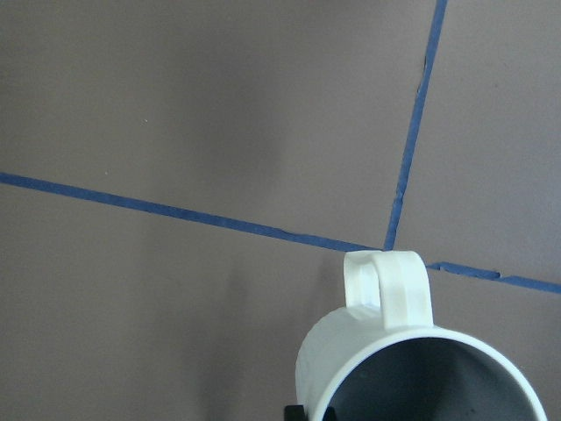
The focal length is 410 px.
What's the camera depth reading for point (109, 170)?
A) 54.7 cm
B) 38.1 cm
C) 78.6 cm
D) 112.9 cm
B

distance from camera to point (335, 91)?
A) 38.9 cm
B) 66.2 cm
A

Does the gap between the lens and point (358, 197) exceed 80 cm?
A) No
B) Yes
A

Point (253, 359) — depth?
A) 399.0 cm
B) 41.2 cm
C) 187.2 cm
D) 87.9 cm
B

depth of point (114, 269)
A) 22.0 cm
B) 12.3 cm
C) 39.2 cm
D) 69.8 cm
C

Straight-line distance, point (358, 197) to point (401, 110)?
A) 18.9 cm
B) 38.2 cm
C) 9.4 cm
C

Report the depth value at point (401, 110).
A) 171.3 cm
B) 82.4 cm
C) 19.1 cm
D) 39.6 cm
D

